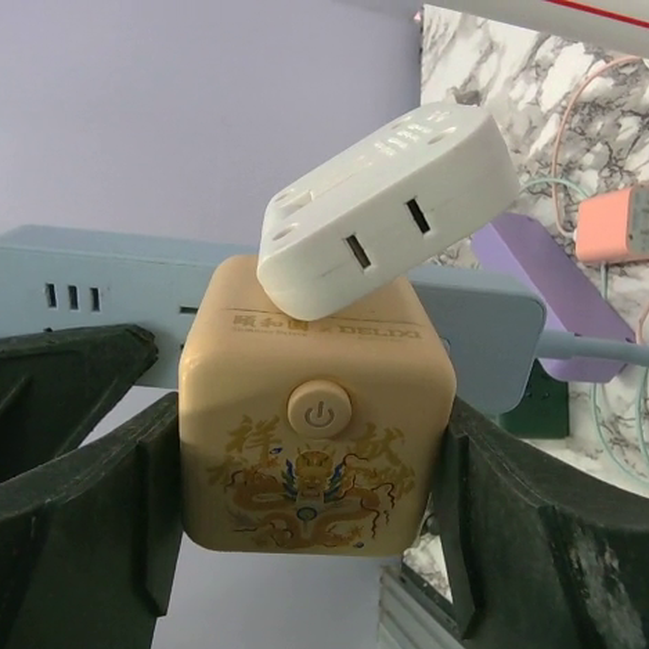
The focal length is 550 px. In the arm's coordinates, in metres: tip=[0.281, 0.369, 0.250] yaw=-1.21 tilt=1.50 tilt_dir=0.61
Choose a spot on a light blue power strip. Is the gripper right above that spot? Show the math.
Light blue power strip: pixel (40, 277)
Where the gripper would land: right of the picture
Error right in the picture ≈ -0.011 m
Error up in the picture ≈ 0.036 m
Picture right, in the arm's axes = (cos(yaw), sin(yaw)) = (cos(-1.21), sin(-1.21)) = (0.353, -0.936)
Picture up, in the arm's axes = (-sin(yaw), cos(yaw)) = (0.936, 0.353)
Move = error right × picture right + error up × picture up = -0.011 × (0.353, -0.936) + 0.036 × (0.936, 0.353) = (0.030, 0.023) m
Goal = tip + move = (0.281, 0.369) + (0.030, 0.023) = (0.311, 0.392) m
Distance to move = √(0.030² + 0.023²) = 0.038 m
Lined up (within 0.02 m)? 0.038 ≥ 0.02, so no
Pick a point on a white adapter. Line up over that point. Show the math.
White adapter: pixel (415, 187)
Where the gripper would land: right of the picture
Error right in the picture ≈ 0.070 m, after correcting for the viewing angle (in raw pixels, the point is left of the landing spot)
Error up in the picture ≈ 0.018 m
Picture right, in the arm's axes = (cos(yaw), sin(yaw)) = (cos(-1.21), sin(-1.21)) = (0.353, -0.936)
Picture up, in the arm's axes = (-sin(yaw), cos(yaw)) = (0.936, 0.353)
Move = error right × picture right + error up × picture up = 0.070 × (0.353, -0.936) + 0.018 × (0.936, 0.353) = (0.042, -0.059) m
Goal = tip + move = (0.281, 0.369) + (0.042, -0.059) = (0.323, 0.310) m
Distance to move = √(0.042² + (-0.059)²) = 0.072 m
Lined up to begin with (within 0.02 m)? 0.072 ≥ 0.02, so no
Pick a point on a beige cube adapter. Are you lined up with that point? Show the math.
Beige cube adapter: pixel (313, 422)
Where the gripper would land: right of the picture
Error right in the picture ≈ 0.039 m, after correcting for the viewing angle (in raw pixels, the point is left of the landing spot)
Error up in the picture ≈ -0.016 m
Picture right, in the arm's axes = (cos(yaw), sin(yaw)) = (cos(-1.21), sin(-1.21)) = (0.353, -0.936)
Picture up, in the arm's axes = (-sin(yaw), cos(yaw)) = (0.936, 0.353)
Move = error right × picture right + error up × picture up = 0.039 × (0.353, -0.936) + (-0.016) × (0.936, 0.353) = (-0.001, -0.042) m
Goal = tip + move = (0.281, 0.369) + (-0.001, -0.042) = (0.280, 0.327) m
Distance to move = √((-0.001)² + (-0.042)²) = 0.042 m
Lined up (within 0.02 m)? 0.042 ≥ 0.02, so no
